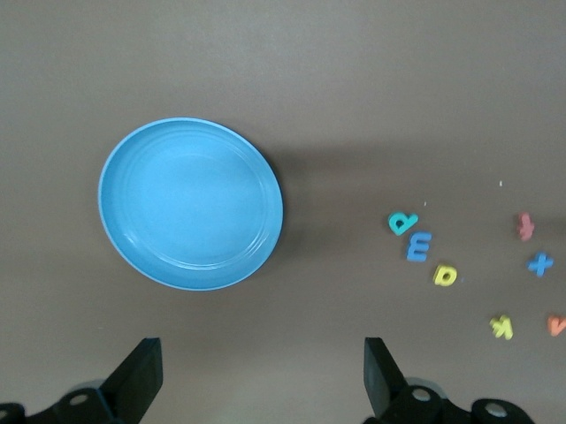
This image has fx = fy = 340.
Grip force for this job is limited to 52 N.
The spot at 70,367 or the blue plate located at 191,204, farther from camera?
That would be the spot at 70,367.
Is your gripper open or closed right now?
Open
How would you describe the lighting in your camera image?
Dim and soft, with faint shadows
Less than 80 cm from the camera: is that where the spot at 139,190 is? Answer yes or no.
yes
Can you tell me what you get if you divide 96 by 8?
Dividing 96 by 8 gives 12.
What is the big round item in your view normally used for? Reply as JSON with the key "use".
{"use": "serving or holding food"}
Quick one: depth of the spot at 104,359?
46.8 cm or so.
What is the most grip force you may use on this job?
52 N
